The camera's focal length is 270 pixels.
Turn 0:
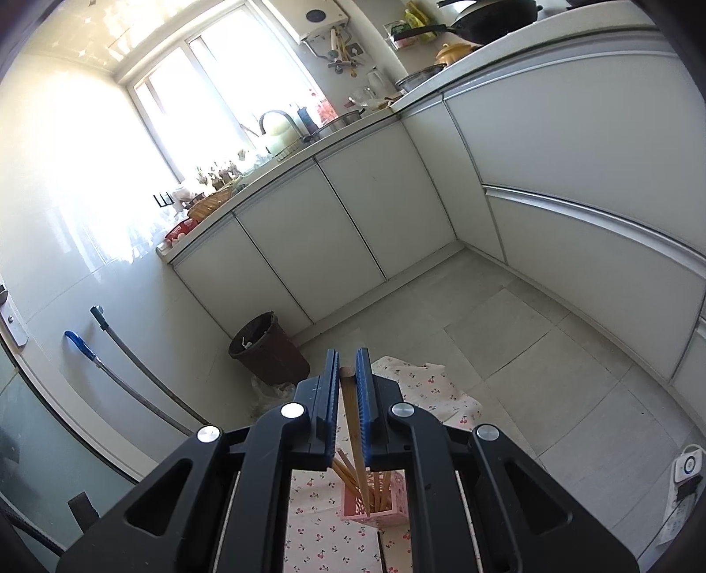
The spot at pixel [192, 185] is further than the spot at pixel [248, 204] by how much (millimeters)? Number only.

397

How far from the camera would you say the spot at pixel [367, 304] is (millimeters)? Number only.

1320

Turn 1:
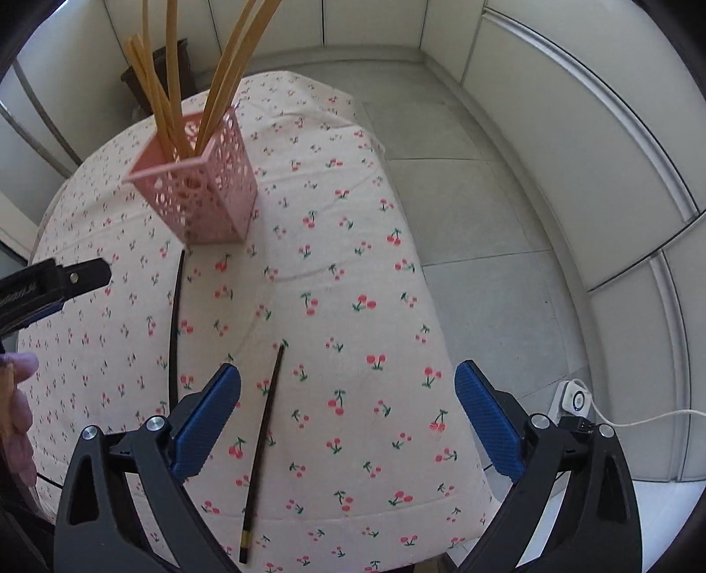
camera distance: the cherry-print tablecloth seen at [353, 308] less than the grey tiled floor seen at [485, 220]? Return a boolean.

true

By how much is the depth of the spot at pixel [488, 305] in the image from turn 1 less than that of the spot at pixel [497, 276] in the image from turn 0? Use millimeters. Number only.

511

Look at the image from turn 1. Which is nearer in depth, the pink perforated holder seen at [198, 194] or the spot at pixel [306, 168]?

pink perforated holder seen at [198, 194]

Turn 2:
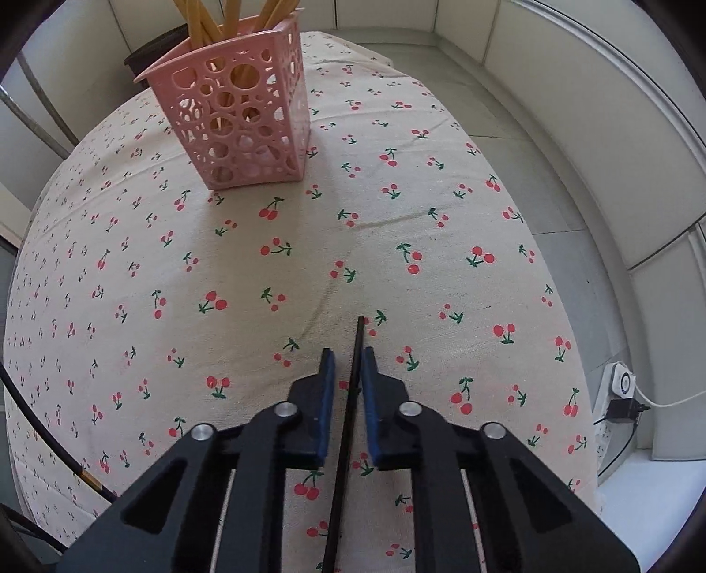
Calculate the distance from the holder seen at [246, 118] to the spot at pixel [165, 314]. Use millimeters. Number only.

120

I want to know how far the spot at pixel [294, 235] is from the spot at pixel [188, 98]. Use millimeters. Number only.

98

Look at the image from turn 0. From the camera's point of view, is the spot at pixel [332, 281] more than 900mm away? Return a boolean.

true

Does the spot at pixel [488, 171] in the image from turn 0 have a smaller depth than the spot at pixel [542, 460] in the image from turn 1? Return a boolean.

false

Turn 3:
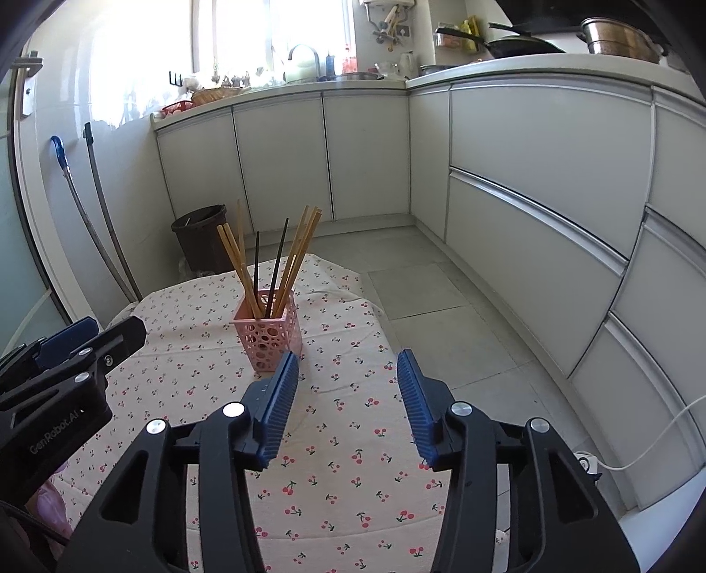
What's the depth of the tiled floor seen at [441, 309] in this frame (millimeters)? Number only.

867

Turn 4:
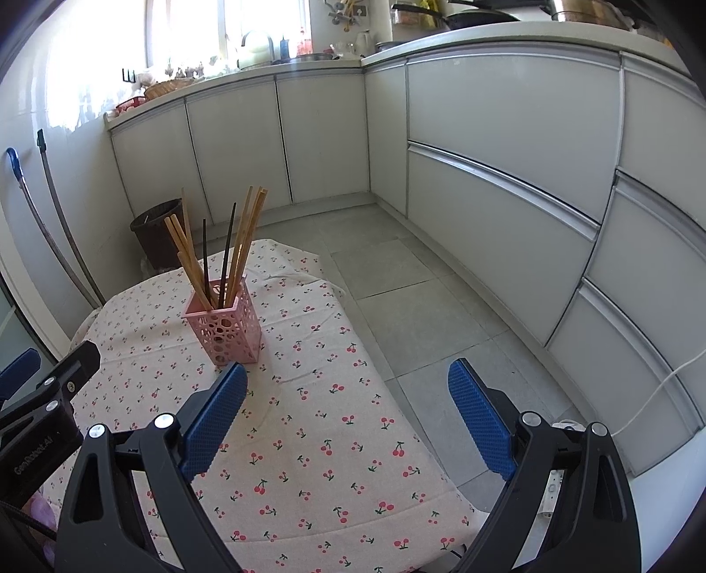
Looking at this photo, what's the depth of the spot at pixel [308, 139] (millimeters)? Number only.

1093

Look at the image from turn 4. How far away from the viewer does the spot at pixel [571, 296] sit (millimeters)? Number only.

416

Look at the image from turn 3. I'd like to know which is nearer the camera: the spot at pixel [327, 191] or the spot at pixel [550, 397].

spot at pixel [550, 397]

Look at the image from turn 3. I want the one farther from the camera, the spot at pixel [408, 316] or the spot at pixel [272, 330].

spot at pixel [408, 316]

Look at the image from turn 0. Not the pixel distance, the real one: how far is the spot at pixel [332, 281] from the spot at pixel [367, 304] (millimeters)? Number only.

219

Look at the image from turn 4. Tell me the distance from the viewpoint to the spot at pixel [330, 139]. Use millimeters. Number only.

1121

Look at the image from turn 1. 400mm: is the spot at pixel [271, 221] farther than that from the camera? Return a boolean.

false

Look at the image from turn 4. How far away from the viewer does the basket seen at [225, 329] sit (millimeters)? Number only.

306

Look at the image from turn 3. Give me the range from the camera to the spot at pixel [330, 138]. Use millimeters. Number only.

1092

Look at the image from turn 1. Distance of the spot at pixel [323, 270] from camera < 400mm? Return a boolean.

true

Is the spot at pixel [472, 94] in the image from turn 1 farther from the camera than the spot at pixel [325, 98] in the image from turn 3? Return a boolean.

false

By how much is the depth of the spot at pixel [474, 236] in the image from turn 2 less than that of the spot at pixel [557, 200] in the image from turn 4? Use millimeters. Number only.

246

